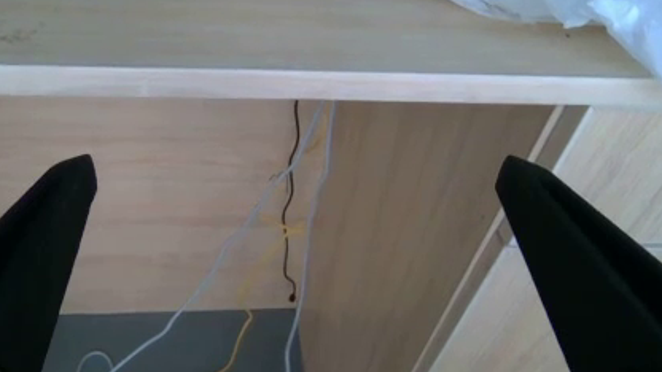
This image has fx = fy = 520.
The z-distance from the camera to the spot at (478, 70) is 308 millimetres.
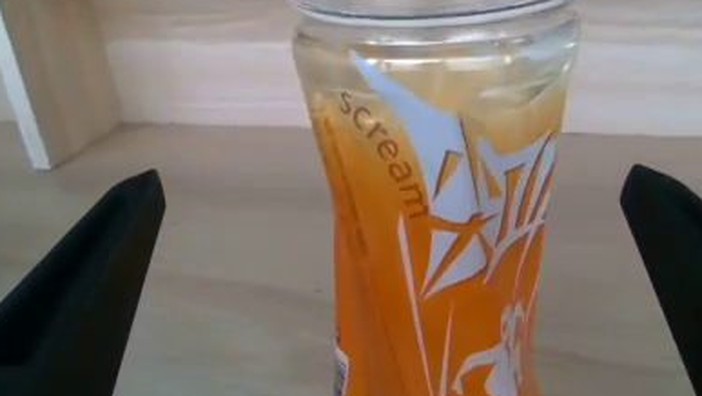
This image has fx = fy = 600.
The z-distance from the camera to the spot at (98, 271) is 91 millimetres.
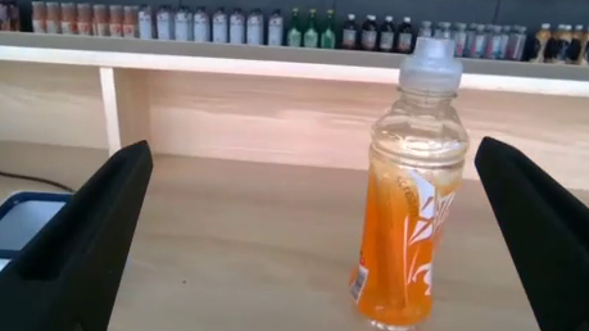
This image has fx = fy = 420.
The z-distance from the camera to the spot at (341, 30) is 1954 millimetres.
